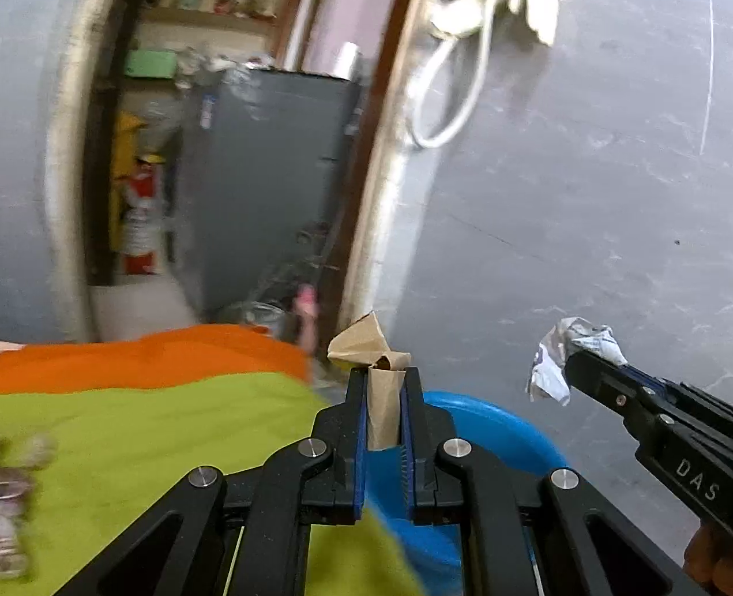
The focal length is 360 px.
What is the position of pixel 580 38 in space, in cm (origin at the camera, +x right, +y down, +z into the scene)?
(42.5, -51.9, 46.7)

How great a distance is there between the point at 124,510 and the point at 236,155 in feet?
3.195

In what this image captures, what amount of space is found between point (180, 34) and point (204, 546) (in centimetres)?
205.5

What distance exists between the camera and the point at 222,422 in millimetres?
226

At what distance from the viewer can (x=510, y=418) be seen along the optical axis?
44.3 centimetres

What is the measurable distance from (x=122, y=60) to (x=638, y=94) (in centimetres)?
161.1

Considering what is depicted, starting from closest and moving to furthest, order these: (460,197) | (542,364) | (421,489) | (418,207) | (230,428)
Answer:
1. (421,489)
2. (542,364)
3. (230,428)
4. (460,197)
5. (418,207)

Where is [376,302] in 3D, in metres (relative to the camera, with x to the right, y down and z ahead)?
(0.029, 0.013, 0.987)

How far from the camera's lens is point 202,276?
40.84 inches

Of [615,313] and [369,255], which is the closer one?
[615,313]

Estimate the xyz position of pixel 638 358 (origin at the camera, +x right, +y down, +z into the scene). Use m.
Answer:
(0.482, 0.113, 0.487)

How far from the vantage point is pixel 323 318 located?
42.69 inches

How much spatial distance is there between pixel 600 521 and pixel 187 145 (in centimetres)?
140.2

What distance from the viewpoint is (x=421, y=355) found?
0.965 m

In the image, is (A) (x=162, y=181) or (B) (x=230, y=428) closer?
(B) (x=230, y=428)

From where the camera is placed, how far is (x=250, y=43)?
4.926 feet

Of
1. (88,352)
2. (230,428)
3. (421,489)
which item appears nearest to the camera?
(421,489)

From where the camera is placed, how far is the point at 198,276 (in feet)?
3.537

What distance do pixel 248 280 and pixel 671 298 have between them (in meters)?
1.142

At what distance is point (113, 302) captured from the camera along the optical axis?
1136 millimetres

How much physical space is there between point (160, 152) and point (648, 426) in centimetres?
173.1

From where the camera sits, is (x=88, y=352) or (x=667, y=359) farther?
(x=667, y=359)

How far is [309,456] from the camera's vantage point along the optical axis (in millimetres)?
72
